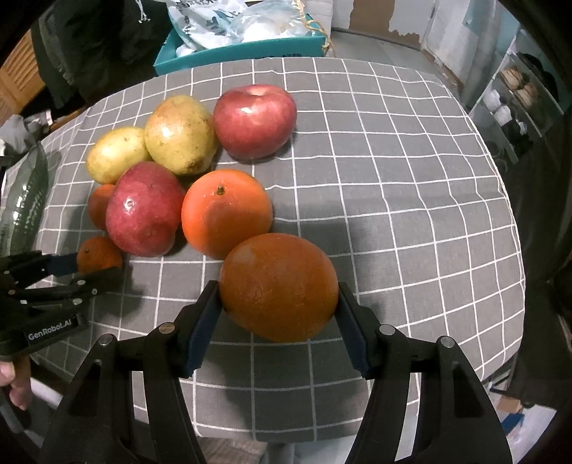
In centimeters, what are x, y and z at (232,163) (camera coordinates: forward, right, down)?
(20.4, -4.3, -6.6)

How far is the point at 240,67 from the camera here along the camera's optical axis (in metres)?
0.221

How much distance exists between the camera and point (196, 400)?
0.113 m

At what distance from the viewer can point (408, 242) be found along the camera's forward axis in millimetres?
166

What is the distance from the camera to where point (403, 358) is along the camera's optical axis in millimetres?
55

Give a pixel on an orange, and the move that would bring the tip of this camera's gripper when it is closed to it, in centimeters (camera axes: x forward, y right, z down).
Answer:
(279,285), offset (-4.1, 0.0, -1.4)

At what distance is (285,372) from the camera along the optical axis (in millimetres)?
127

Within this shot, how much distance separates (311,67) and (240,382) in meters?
0.334

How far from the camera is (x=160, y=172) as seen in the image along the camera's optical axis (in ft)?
0.467

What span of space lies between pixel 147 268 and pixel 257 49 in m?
0.412

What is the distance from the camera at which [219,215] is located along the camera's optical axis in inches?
5.18

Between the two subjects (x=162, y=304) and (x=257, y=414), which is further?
(x=162, y=304)

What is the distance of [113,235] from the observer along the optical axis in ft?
0.416

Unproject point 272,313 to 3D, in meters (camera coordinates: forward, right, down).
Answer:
(0.087, -0.002, 0.034)

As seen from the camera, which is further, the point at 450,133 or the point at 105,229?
the point at 450,133

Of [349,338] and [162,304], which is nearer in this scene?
[349,338]

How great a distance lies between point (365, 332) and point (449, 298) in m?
0.140

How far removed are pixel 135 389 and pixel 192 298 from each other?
0.100 metres
